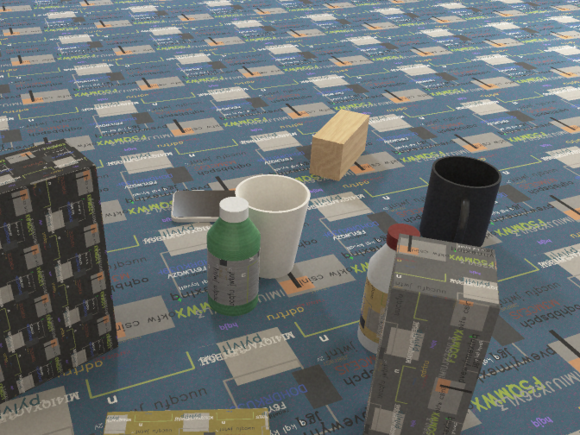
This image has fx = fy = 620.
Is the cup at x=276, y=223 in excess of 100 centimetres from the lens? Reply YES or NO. NO
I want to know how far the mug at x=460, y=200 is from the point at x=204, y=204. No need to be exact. 34 centimetres
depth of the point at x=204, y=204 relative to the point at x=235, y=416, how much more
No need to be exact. 38 centimetres
